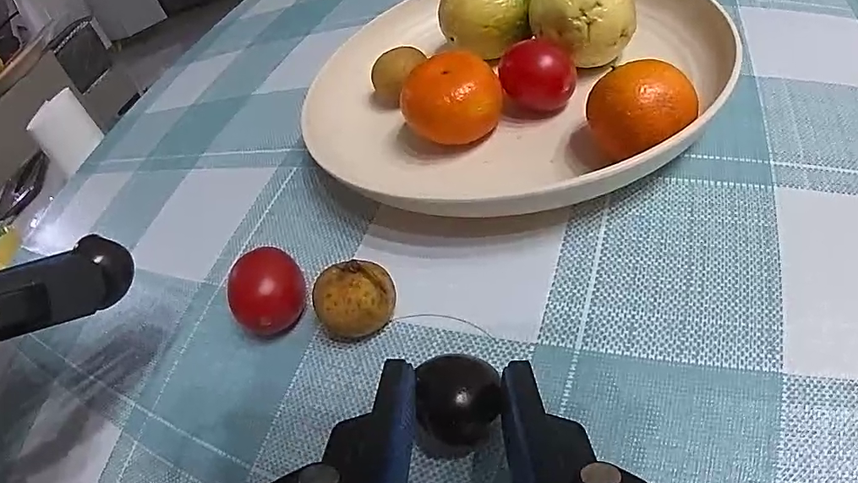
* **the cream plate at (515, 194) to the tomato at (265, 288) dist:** 0.093m
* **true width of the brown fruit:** 0.028m
